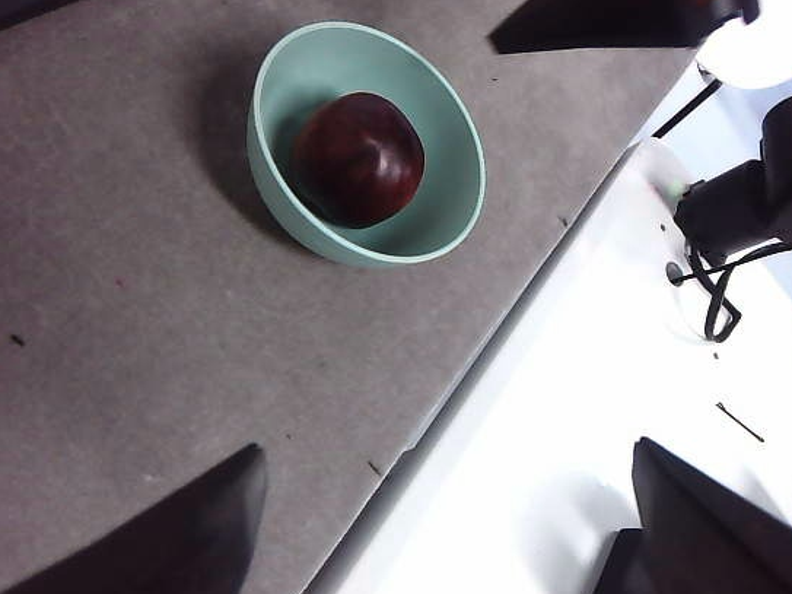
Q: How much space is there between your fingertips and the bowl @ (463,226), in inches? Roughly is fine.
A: 8 inches
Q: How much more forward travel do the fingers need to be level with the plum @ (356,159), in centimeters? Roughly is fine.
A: 20 centimeters
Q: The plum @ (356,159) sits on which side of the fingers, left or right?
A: left
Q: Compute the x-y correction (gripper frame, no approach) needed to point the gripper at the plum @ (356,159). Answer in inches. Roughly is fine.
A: left: 2 inches, then up: 1 inch
